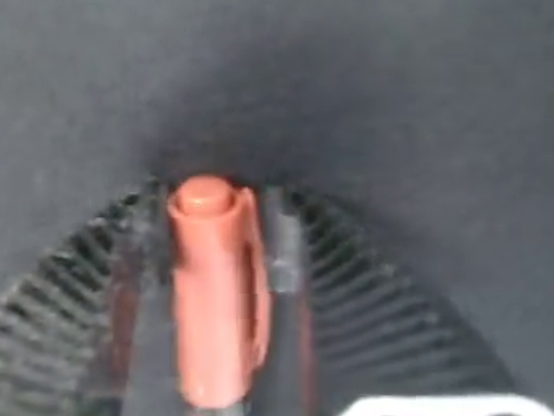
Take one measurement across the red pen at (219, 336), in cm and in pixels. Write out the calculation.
Actual span: about 1.7 cm
Edge pixels: (176, 339), (268, 333)
Span in the image = sqrt((268 - 176)^2 + (339 - 333)^2) = 92 px
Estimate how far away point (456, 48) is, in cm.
11.1
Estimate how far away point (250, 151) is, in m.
0.120
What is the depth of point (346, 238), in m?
0.104
